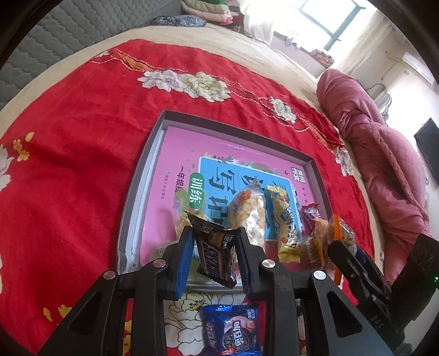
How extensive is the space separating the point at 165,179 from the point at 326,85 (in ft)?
2.65

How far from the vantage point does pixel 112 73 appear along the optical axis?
255 millimetres

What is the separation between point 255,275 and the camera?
2.88 inches

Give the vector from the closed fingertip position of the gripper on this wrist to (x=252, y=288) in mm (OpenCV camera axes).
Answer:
(17, 11, -65)

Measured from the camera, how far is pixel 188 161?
8.95 inches

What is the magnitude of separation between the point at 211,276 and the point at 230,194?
0.12 m

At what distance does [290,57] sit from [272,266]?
2.98 m

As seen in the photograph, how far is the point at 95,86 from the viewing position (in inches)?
8.79

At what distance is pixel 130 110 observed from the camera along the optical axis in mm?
225

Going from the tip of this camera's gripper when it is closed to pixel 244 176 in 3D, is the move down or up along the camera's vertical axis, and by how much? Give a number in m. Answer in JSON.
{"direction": "up", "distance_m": 0.051}

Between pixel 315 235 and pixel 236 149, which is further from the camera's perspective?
pixel 236 149

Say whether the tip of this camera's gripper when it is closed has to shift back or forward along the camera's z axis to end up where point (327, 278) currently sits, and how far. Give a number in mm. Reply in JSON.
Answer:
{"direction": "back", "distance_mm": 70}

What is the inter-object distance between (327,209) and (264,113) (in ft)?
0.82

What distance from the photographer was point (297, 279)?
68 mm

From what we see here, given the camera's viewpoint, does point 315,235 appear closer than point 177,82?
Yes

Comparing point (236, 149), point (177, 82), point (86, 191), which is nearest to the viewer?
point (86, 191)

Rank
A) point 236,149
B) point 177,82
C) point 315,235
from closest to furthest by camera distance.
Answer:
point 315,235 → point 236,149 → point 177,82

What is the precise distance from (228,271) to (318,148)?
40.4 cm

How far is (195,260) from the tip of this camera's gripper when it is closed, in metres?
0.04

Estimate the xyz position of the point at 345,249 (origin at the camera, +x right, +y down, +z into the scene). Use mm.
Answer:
(120, 57, 115)

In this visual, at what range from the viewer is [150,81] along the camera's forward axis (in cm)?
28.4

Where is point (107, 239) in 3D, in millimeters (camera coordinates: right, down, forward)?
(-112, 54, 143)

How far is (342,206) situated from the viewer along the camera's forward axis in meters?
0.32

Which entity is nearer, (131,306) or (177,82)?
(131,306)

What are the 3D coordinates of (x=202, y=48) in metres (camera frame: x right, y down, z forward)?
(-0.052, -0.538, 0.489)

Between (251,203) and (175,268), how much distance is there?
112mm

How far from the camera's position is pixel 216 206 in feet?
0.68
